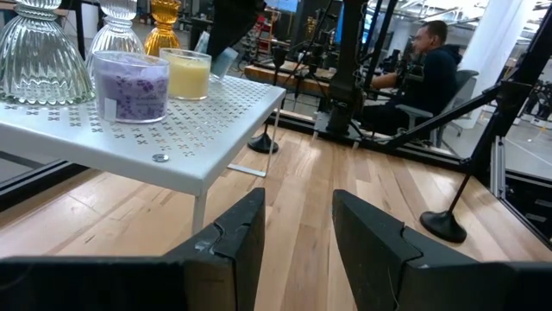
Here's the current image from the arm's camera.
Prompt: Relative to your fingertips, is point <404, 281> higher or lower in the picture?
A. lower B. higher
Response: A.

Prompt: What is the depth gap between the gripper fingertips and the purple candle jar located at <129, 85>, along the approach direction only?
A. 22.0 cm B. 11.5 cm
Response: B.

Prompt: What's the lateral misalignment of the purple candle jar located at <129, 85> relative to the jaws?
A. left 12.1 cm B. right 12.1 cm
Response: A.

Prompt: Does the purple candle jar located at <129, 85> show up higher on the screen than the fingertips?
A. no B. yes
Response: B.

